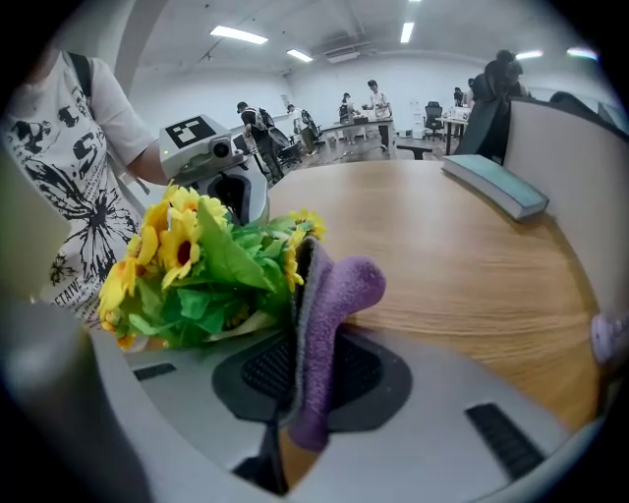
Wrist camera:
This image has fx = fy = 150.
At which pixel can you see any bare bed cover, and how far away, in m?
not in this picture
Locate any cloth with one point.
(x=334, y=294)
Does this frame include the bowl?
no
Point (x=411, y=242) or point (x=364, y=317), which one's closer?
point (x=364, y=317)
